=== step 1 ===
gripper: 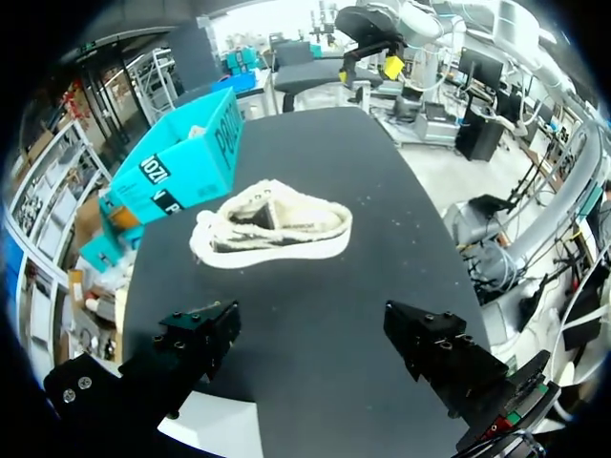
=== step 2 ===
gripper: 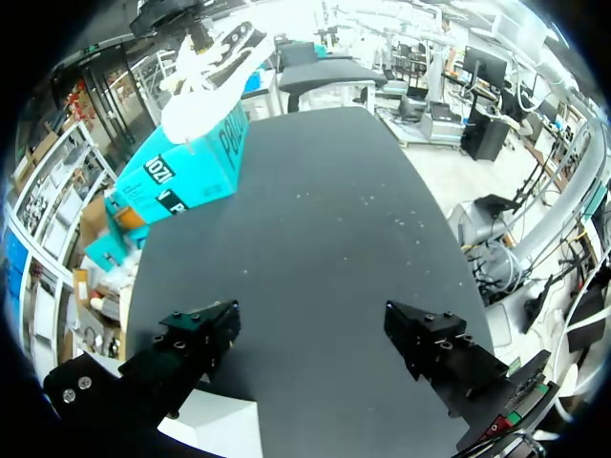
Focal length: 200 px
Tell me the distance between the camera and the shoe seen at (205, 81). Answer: About 15.6 centimeters
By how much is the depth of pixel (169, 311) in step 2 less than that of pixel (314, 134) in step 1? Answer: 24.0 centimeters
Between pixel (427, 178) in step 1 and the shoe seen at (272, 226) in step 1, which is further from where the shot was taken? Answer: Pixel (427, 178) in step 1
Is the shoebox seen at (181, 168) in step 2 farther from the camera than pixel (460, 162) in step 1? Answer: No
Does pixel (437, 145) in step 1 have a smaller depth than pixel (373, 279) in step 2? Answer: No
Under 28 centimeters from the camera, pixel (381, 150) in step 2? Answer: No
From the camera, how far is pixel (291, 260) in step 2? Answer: About 31.6 centimeters
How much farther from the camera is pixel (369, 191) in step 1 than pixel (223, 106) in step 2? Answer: 20.1 centimeters
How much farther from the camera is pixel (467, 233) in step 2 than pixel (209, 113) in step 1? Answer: 26.0 centimeters
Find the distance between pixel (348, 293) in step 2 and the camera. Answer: About 27.4 centimeters
